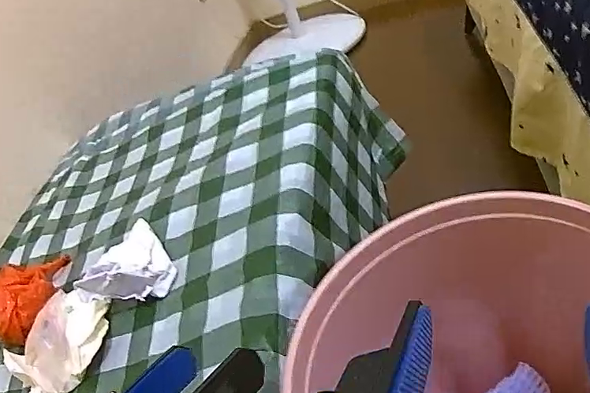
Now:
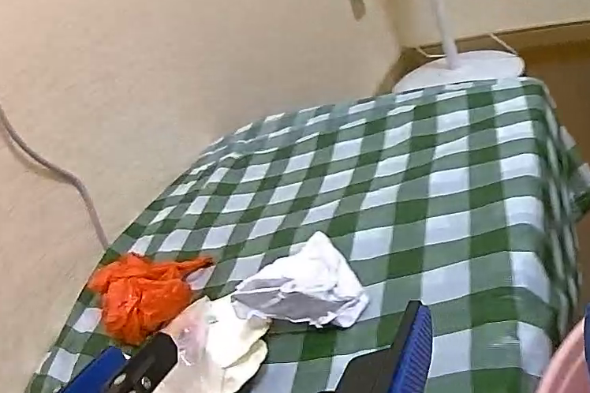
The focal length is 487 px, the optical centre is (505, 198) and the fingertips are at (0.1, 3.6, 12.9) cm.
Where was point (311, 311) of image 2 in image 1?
[134, 288]
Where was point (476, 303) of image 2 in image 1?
[248, 263]
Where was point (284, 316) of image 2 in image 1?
[116, 296]
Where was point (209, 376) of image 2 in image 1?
[70, 357]
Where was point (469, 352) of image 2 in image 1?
[240, 304]
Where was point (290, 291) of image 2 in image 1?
[115, 273]
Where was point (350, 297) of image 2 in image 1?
[162, 271]
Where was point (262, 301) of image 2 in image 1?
[97, 285]
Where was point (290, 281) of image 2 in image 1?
[116, 265]
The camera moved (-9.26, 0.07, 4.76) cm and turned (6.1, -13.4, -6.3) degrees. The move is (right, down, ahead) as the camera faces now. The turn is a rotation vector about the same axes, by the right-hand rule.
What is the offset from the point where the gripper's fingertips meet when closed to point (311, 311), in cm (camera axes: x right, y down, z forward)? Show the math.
In image 1: (134, 288)
Lens distortion: too large to triangulate
Depth: about 29.1 cm
Right of the camera: about -12.5 cm
Down from the camera: about 7.3 cm
Offset = (right, down, depth) - fingertips = (-12.5, 7.3, 29.1) - (0.1, 3.6, 12.9) = (-12.6, 3.7, 16.2) cm
Between the fingers? no
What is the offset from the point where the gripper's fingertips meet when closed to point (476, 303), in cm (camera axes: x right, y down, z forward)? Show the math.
In image 1: (248, 263)
Lens distortion: too large to triangulate
Depth: about 28.5 cm
Right of the camera: about -1.8 cm
Down from the camera: about 6.3 cm
Offset = (right, down, depth) - fingertips = (-1.8, 6.3, 28.5) - (0.1, 3.6, 12.9) = (-1.9, 2.7, 15.6) cm
Between the fingers? no
